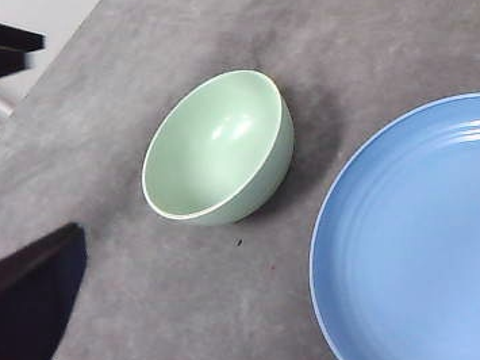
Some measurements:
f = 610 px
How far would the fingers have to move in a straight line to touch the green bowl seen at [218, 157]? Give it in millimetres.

Straight-line range from the fingertips to the green bowl seen at [218, 157]: 422 mm.

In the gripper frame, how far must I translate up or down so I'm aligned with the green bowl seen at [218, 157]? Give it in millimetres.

The up/down move of the end effector in its own frame that lines it up with the green bowl seen at [218, 157] is 174 mm down.

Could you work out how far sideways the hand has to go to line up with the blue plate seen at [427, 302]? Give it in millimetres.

The lateral shift required before the jaws line up with the blue plate seen at [427, 302] is 71 mm to the right.

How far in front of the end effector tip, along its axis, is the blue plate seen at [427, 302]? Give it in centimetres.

Only counting the approach direction, the blue plate seen at [427, 302] is forward of the fingertip plane by 19.2 cm.

